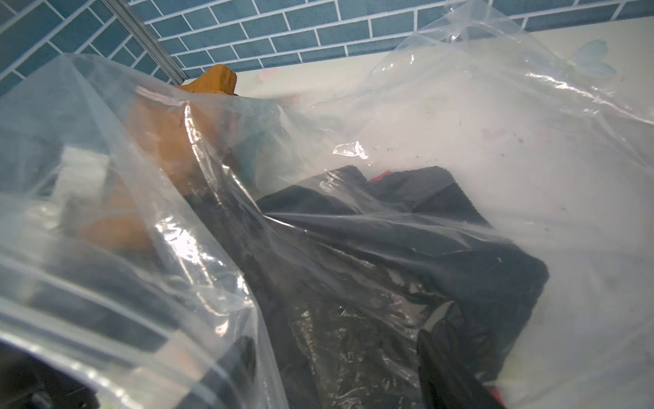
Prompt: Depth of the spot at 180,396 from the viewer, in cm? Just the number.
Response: 12.8

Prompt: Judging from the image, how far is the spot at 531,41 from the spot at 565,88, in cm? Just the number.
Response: 12.0

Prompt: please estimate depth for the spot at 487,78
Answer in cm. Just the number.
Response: 38.2

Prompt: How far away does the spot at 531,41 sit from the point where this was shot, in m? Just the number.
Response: 0.392

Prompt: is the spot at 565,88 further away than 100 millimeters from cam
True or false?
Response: true

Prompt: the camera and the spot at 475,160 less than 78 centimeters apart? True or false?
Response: true

